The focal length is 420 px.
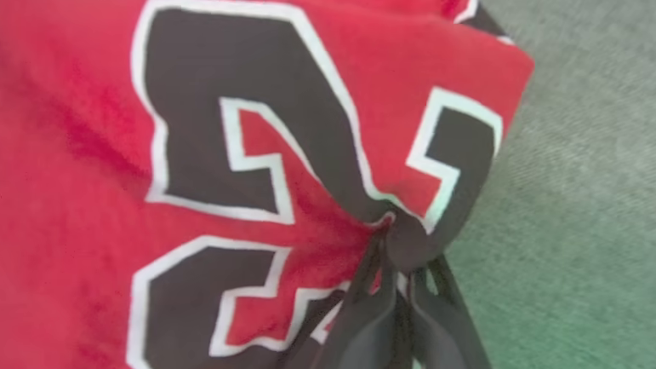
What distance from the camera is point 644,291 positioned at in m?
0.090

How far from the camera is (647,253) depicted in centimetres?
9.0

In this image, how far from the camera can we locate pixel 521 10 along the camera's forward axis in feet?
0.322

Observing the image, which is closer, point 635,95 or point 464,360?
point 464,360

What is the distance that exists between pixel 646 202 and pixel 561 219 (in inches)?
0.80

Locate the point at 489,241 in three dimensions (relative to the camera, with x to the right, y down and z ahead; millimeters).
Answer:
(40, 14, 101)

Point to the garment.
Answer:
(25, 158)

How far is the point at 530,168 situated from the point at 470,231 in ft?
0.071

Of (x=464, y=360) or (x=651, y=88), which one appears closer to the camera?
(x=464, y=360)

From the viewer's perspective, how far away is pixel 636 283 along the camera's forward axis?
9.1 cm

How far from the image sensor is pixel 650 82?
90 millimetres

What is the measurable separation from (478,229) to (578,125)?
0.036 m

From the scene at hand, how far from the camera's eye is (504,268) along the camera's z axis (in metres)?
0.100

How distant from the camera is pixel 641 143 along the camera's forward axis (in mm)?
90

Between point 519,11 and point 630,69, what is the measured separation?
0.031 meters

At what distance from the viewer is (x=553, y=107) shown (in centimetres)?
9.6

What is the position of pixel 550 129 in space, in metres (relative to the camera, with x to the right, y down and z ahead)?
(0.055, -0.013, 0.096)
